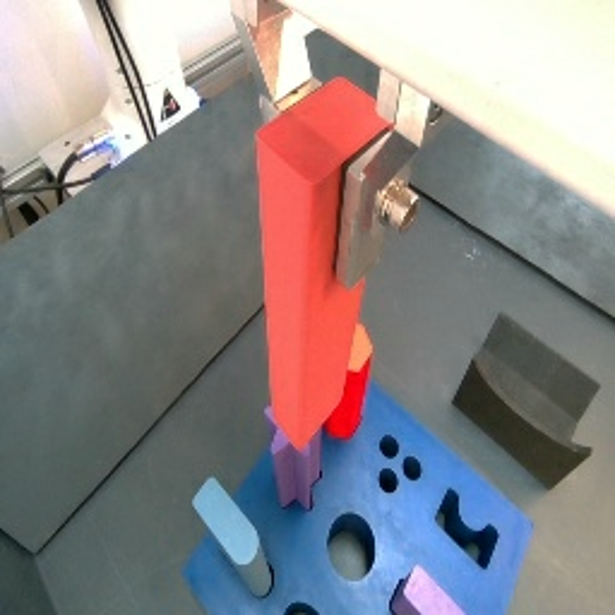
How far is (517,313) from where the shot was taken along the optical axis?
517 mm

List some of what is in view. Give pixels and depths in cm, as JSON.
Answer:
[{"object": "board", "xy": [397, 493], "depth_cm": 35.8}]

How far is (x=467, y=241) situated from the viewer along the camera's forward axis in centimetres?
58.3

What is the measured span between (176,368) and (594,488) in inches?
19.00

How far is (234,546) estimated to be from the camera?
0.25 meters

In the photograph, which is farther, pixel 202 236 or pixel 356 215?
pixel 202 236

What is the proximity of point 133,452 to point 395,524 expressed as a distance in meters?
0.30

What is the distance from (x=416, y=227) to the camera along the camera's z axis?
0.60 metres

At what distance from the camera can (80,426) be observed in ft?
1.31

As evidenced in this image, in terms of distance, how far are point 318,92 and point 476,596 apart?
334mm

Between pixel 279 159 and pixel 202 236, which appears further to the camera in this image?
pixel 202 236

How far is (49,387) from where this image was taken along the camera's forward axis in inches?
15.05

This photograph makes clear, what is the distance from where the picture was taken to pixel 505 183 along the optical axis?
1.842 feet

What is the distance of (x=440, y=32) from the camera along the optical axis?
72mm

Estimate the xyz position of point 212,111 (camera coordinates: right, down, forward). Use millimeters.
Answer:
(-113, -192, 483)

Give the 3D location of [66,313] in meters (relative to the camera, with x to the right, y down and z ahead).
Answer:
(-0.246, 0.003, 0.392)

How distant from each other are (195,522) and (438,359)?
327 millimetres

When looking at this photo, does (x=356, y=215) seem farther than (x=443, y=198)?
No
